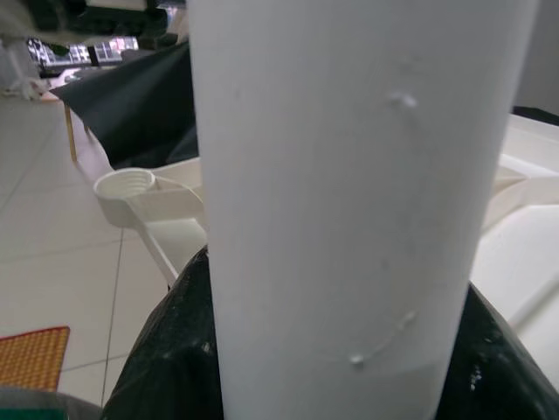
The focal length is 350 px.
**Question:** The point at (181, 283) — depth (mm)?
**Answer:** 69 millimeters from the camera.

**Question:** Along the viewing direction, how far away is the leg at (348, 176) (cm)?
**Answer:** The depth is 4.9 centimeters.

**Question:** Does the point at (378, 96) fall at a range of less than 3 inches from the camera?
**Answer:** yes

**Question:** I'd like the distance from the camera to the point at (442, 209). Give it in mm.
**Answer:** Somewhere near 54 millimeters.

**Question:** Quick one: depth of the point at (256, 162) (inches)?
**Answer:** It's about 2.0 inches away.

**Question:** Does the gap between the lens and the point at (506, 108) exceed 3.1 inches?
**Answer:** no

